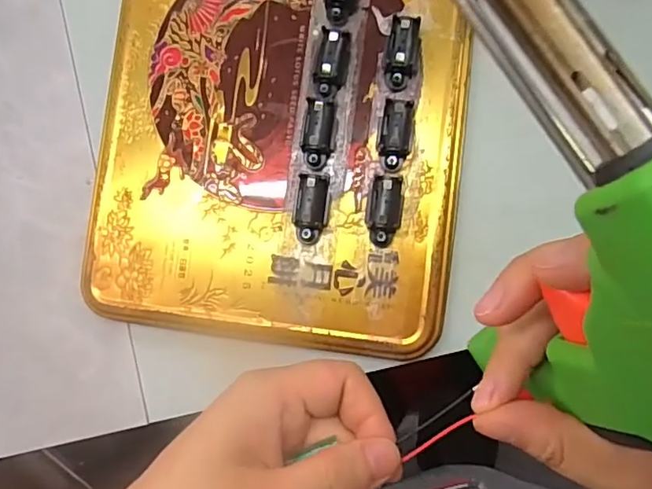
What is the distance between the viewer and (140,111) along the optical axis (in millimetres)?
308

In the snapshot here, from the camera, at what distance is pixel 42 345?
317mm

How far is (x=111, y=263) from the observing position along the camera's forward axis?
30.3cm

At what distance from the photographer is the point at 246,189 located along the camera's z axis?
0.977 ft

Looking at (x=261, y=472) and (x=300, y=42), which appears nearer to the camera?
(x=261, y=472)

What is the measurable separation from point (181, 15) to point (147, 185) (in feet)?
0.318

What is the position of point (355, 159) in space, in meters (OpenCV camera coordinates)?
(0.015, -0.044, 0.291)

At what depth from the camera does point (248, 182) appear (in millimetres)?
298

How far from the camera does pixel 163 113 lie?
305 millimetres

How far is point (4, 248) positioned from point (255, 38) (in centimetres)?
19.1

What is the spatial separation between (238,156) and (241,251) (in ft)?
0.167

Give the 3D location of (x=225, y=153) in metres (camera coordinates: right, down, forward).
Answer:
(-0.054, -0.049, 0.299)

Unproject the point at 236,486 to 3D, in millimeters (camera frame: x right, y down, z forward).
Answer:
(-28, 76, 176)

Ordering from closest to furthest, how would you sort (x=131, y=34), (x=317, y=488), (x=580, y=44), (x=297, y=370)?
1. (x=580, y=44)
2. (x=317, y=488)
3. (x=297, y=370)
4. (x=131, y=34)

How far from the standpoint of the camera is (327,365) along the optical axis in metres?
0.205

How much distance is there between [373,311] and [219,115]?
0.134m

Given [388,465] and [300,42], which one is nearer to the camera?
[388,465]

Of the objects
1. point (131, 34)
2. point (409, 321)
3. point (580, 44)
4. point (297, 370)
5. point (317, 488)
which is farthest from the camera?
point (131, 34)

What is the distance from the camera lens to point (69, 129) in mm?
327

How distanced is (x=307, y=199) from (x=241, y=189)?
40mm

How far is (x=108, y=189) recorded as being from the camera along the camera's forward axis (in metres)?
0.305

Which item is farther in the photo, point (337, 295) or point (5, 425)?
point (5, 425)

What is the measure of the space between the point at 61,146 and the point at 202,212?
103 millimetres
